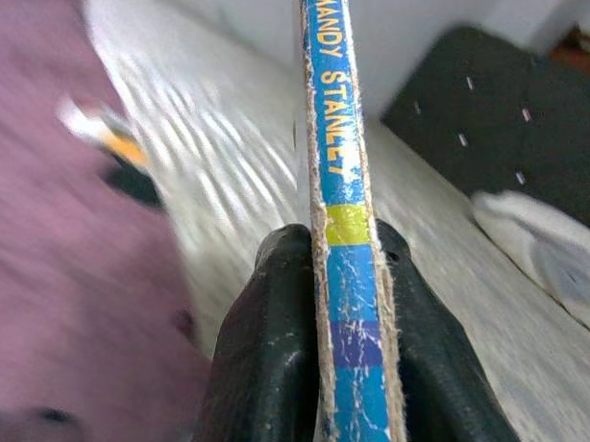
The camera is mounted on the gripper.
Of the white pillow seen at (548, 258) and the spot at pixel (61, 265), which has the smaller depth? The spot at pixel (61, 265)
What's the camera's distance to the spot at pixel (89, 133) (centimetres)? Approx. 27.8 cm
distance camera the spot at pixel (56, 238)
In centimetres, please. Approx. 18.0 cm
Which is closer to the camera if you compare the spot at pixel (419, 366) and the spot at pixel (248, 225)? The spot at pixel (419, 366)
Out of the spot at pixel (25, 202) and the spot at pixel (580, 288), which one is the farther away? The spot at pixel (580, 288)
